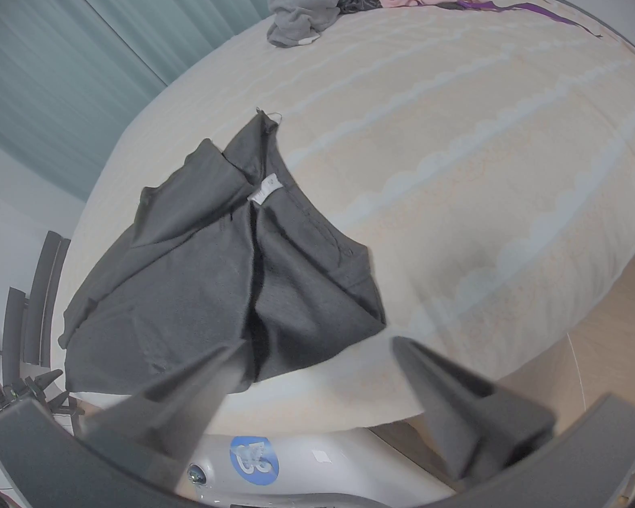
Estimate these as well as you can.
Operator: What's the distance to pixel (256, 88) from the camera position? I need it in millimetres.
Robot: 253
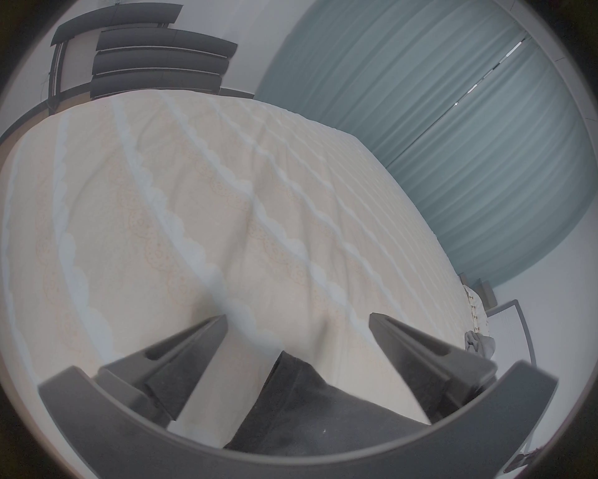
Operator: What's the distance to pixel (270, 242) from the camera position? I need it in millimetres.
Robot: 141
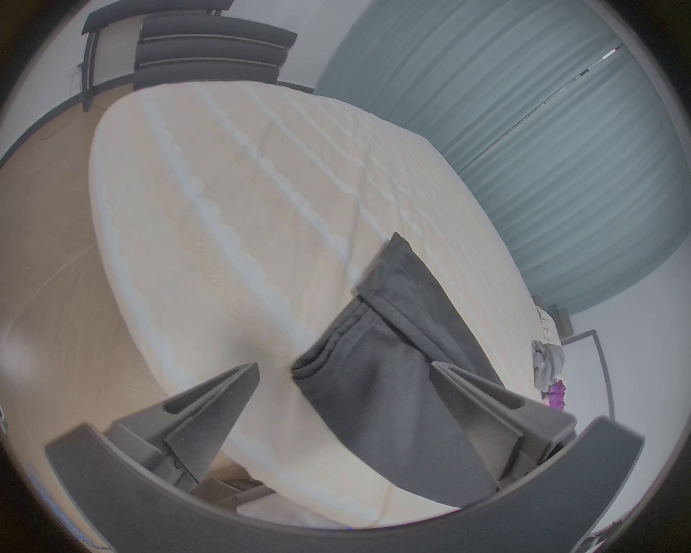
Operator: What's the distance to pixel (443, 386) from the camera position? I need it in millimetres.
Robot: 77
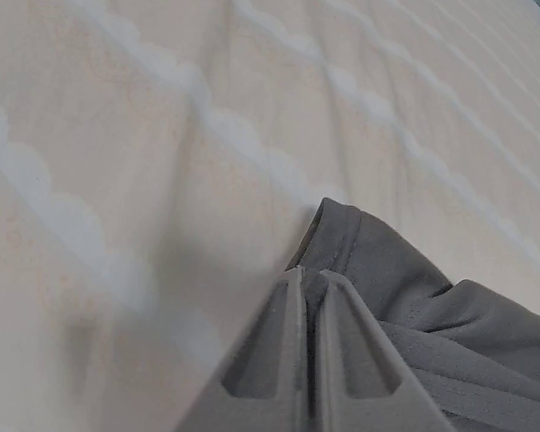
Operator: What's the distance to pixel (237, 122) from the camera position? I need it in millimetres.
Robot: 141
